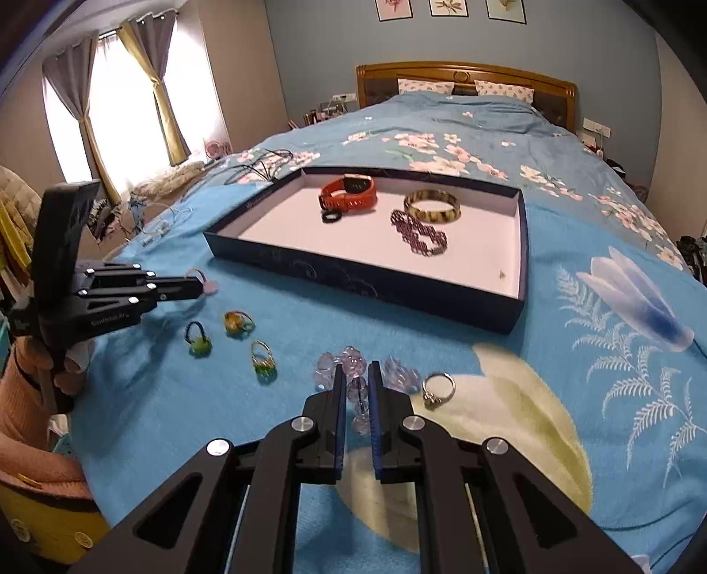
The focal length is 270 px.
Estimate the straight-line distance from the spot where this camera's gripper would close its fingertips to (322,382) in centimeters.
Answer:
2.7

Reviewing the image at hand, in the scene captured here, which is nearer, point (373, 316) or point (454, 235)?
point (373, 316)

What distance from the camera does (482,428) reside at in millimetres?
119

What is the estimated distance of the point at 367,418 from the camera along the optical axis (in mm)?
125

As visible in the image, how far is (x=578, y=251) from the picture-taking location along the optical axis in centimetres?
19.9

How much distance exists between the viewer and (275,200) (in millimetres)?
332

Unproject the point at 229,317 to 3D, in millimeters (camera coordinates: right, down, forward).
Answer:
(-94, 9, 189)

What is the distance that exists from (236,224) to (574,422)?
0.36 metres

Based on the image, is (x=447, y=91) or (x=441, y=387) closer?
(x=441, y=387)

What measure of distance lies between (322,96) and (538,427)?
9.634 feet

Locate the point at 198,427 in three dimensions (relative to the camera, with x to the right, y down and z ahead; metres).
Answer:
(-0.098, 0.076, 0.137)

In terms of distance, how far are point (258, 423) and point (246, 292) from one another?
0.12 meters

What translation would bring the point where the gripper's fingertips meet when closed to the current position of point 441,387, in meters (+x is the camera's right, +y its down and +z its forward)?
(0.047, 0.009, 0.011)

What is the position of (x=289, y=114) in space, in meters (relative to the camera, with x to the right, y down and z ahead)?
(-0.723, -2.107, 2.385)

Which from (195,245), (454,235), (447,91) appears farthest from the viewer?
(447,91)

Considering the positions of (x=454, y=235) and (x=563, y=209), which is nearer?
(x=454, y=235)

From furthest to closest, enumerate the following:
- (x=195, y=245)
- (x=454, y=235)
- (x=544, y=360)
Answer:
1. (x=195, y=245)
2. (x=454, y=235)
3. (x=544, y=360)

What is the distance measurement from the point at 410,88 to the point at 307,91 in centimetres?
119.2

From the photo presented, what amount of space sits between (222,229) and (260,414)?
0.22m

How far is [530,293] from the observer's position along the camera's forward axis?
0.18m

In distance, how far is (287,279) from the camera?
0.22 m

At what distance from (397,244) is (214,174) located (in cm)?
101.8

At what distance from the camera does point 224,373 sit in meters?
0.17

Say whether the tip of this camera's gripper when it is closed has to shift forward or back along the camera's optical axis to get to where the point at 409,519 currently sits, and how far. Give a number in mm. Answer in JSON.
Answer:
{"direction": "back", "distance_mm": 35}

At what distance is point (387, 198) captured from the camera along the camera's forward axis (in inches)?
11.98

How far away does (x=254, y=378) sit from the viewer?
16.0 centimetres

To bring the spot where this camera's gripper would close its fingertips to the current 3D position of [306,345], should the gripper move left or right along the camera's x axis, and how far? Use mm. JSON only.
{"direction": "left", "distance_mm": 32}
